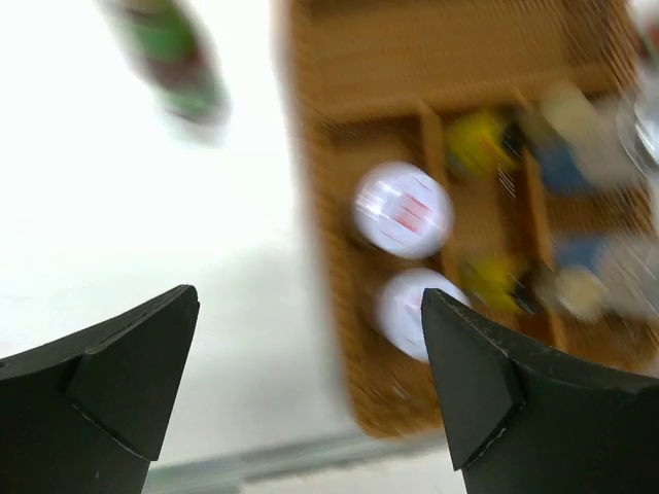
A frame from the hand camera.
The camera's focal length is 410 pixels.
The spot at pixel (72, 304) sits 35.6 cm from the camera.
The distance from the camera to the spot at pixel (515, 89) is 33.1 cm.
The depth of the spot at pixel (365, 360) is 38.1 cm.
Of the spot at pixel (377, 80) and the spot at pixel (143, 23), nearest the camera position is the spot at pixel (143, 23).
Measured from the camera, the spot at pixel (596, 387) is 5.6 cm away.
The camera sees the spot at pixel (48, 187) at a depth of 34.8 cm.
The Euclidean distance from the spot at pixel (515, 89) to the spot at pixel (143, 23) measures 28.1 cm.
